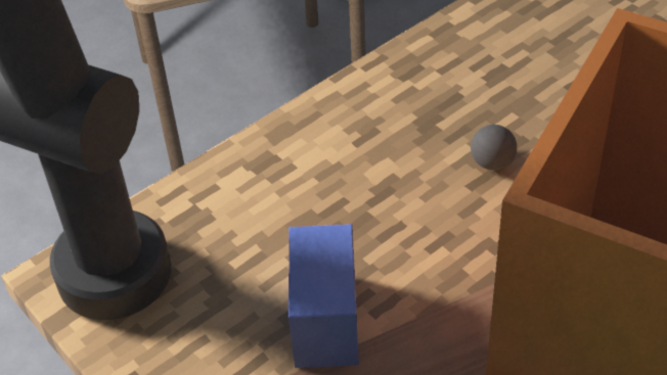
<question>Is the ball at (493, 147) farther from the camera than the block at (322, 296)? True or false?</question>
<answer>true</answer>
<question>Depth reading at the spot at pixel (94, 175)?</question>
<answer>79.6cm</answer>
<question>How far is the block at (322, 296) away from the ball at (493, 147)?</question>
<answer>22.9cm</answer>
